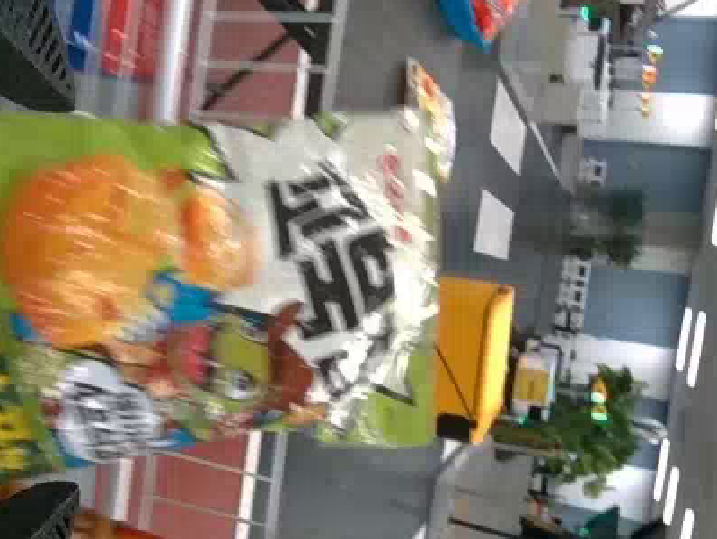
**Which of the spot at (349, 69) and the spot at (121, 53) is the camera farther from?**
spot at (349, 69)

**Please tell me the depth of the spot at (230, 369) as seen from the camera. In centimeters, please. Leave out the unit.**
28.8

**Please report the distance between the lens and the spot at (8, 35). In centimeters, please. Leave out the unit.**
14.0

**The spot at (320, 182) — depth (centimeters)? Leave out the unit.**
31.5

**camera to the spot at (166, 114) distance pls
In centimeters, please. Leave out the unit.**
39.6

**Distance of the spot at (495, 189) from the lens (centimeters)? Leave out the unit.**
612.6

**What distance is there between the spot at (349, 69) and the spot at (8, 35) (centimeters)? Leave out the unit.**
102.8

